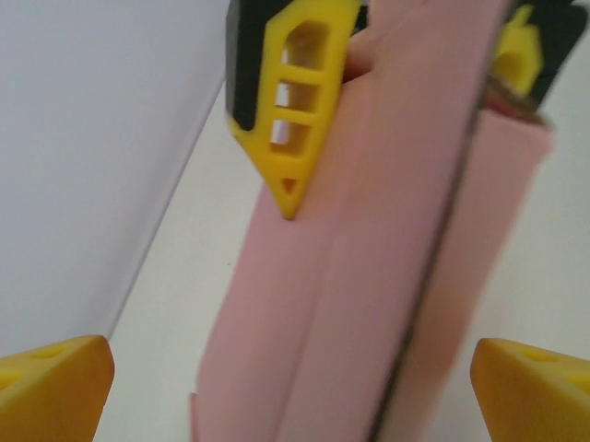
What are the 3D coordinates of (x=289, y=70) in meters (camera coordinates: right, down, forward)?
(0.000, -0.036, 0.087)

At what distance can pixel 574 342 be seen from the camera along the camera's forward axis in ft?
0.544

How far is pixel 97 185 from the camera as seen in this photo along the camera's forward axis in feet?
1.510

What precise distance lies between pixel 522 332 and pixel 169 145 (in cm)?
47.3

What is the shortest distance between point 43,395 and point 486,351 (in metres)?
0.097

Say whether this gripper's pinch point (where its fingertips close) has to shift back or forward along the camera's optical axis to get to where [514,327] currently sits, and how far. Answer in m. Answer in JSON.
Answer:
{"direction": "forward", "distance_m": 0.090}

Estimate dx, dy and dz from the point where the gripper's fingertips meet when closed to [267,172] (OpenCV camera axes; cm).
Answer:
(-0.9, -4.8, 0.6)

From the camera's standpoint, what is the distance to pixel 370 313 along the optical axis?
0.070 metres

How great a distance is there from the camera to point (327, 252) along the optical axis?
8.5 cm

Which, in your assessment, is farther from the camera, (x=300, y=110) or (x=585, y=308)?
(x=585, y=308)

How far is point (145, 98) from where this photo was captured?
48.3 centimetres

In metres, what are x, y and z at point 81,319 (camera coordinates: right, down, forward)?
(-0.277, 0.129, 0.473)

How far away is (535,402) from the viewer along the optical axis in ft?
0.232

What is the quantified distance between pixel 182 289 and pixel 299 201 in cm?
31.1

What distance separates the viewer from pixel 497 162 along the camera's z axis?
63 mm

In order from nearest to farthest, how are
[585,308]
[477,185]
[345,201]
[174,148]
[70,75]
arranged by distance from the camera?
[477,185] < [345,201] < [585,308] < [70,75] < [174,148]

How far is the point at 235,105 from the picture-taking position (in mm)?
90

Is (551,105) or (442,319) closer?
(442,319)

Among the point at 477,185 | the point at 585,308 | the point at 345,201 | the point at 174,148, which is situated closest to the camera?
the point at 477,185

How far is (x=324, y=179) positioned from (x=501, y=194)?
0.042m

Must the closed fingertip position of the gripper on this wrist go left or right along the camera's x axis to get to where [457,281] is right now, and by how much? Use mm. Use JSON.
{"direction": "right", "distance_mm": 29}

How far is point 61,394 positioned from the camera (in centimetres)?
7.4

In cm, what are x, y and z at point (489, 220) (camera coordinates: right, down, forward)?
(3.7, 0.0, 6.7)

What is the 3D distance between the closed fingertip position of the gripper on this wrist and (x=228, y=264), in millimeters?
263

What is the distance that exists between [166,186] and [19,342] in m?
0.259

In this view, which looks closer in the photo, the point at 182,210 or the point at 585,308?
the point at 585,308

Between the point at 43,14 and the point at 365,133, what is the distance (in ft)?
1.550
